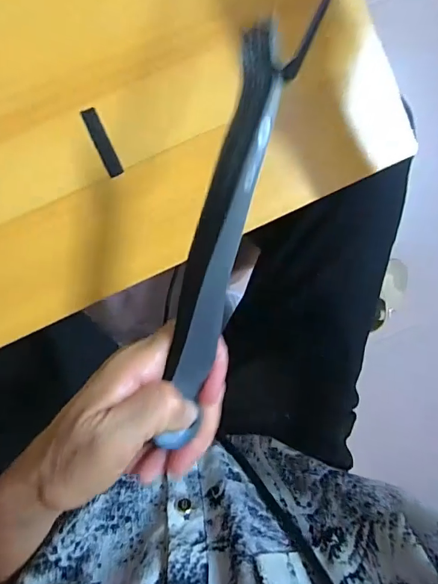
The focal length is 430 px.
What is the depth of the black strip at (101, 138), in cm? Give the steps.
Endpoints: (86, 109), (118, 176)
Actual span ≈ 5.1 cm
Span in pixels = √((118 - 86)² + (176 - 109)²) = 74 px
Depth = focal length × actual span / span in pixels = 430 × 5.1 / 74 = 29.6 cm
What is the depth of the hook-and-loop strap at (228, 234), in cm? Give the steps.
Endpoints: (271, 24), (179, 393)
Actual span ≈ 17.3 cm
Span in pixels = √((271 - 179)² + (393 - 24)²) = 380 px
Depth = focal length × actual span / span in pixels = 430 × 17.3 / 380 = 19.6 cm
